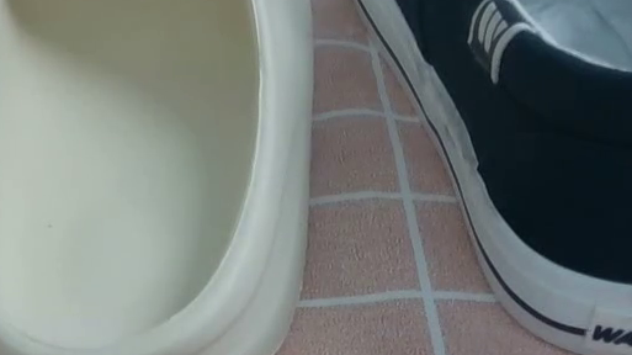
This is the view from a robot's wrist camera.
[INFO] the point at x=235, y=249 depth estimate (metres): 0.273
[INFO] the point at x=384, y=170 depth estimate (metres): 0.346
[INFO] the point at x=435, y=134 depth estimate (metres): 0.359
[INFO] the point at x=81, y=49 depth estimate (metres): 0.362
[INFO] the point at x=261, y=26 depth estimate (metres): 0.321
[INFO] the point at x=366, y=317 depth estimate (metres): 0.303
